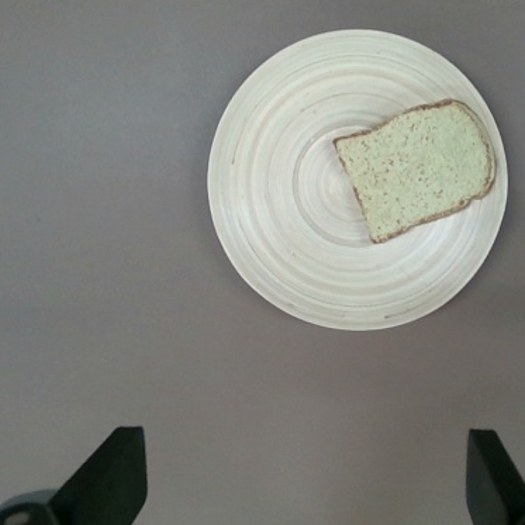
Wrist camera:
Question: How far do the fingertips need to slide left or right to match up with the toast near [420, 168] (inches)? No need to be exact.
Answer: 3in to the right

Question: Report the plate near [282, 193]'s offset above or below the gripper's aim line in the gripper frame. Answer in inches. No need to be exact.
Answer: 4in up

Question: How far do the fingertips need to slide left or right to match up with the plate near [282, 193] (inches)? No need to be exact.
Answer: 2in to the left

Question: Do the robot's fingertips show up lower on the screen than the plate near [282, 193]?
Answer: Yep

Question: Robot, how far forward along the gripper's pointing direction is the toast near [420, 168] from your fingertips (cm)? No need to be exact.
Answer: Roughly 39cm

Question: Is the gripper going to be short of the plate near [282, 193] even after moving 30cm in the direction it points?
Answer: Yep

